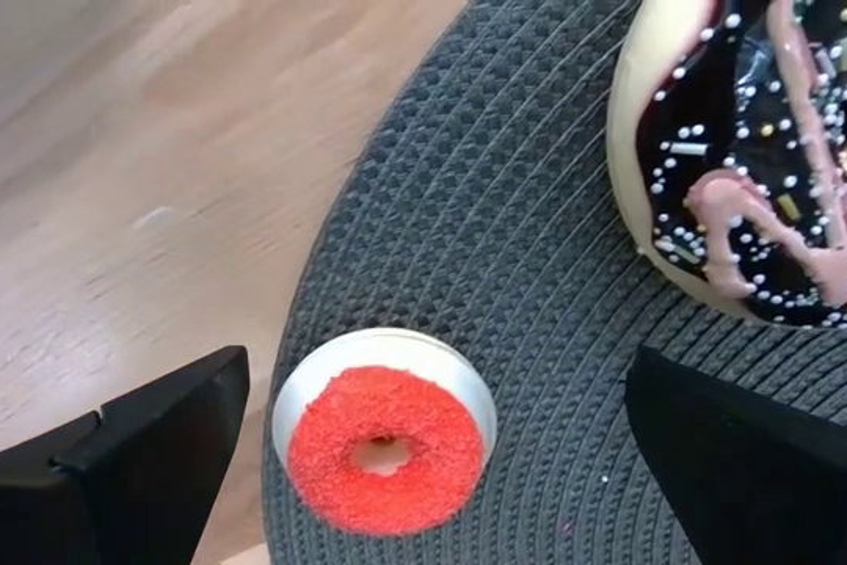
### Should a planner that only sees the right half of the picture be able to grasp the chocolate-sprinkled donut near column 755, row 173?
yes

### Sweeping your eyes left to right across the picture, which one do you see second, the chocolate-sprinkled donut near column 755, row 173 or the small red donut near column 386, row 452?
the chocolate-sprinkled donut

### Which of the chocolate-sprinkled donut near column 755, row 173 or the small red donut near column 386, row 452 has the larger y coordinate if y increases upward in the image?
the chocolate-sprinkled donut

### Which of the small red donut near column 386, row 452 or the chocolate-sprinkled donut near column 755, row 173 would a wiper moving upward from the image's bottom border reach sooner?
the small red donut

